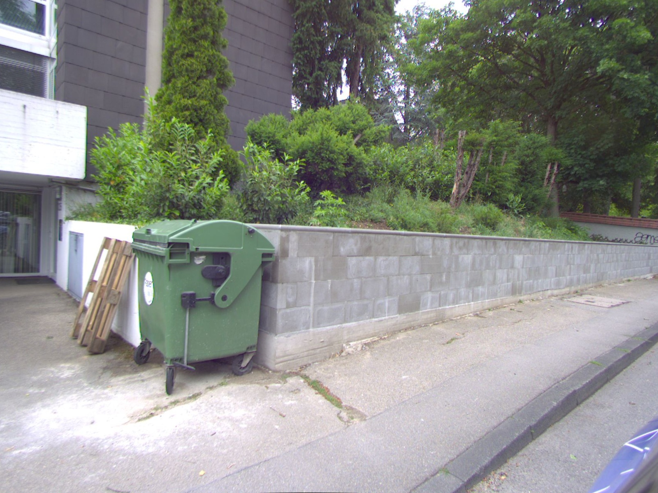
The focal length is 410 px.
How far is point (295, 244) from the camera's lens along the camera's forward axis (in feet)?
13.6

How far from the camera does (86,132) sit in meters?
7.64

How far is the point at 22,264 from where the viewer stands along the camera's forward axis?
9275mm

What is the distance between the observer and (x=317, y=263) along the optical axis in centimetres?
437

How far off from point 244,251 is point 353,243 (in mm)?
1512

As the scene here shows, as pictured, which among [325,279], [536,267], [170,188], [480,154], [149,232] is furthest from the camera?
[480,154]

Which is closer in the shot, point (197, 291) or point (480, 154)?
point (197, 291)

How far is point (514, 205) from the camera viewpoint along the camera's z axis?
13976mm

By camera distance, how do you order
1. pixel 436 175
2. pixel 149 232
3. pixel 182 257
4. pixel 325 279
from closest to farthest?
pixel 182 257 < pixel 149 232 < pixel 325 279 < pixel 436 175

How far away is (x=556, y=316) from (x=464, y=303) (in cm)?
162

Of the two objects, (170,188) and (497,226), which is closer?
(170,188)

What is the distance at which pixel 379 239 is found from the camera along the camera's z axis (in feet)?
16.6

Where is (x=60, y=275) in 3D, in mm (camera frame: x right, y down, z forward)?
(-5442, 555, 8041)

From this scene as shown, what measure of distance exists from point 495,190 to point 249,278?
11.1 m

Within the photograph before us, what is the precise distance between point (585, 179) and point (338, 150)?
15496 millimetres

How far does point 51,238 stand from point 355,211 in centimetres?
702

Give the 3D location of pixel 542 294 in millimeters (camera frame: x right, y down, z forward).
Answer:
(4450, 967, 8753)

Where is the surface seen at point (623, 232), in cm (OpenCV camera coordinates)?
(1498, -68, 2154)

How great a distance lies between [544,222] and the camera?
48.6ft

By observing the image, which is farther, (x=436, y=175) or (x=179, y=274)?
(x=436, y=175)

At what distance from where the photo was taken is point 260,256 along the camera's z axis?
372cm

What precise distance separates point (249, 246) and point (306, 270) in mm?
830

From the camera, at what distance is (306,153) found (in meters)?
7.00
